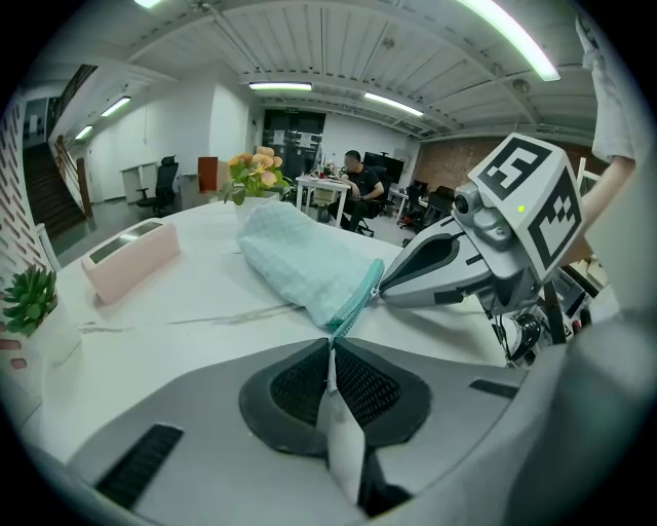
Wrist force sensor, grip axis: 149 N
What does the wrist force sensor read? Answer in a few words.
149 N on the grip axis.
Could you work out the distance between the pouch at (303, 261) and the spot at pixel (425, 251)? I need it in metres. Tell me briefly.
Roughly 0.13 m in a straight line.
At what distance from the camera does the pouch at (303, 261) appear? I need it in metres. Answer in a sentence.
It's 0.17 m away.
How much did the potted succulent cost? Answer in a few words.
Can't tell from the photo.
Which one is more in the foreground, the spot at pixel (311, 201) or the spot at pixel (422, 178)? Answer in a sentence.
The nearer one is the spot at pixel (311, 201).
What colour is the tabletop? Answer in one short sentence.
The tabletop is white.
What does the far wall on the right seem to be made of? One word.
Brick
I need to know which of the spot at pixel (453, 276) and the spot at pixel (425, 251) is farther from the camera. Answer in a sentence.
My answer is the spot at pixel (425, 251).
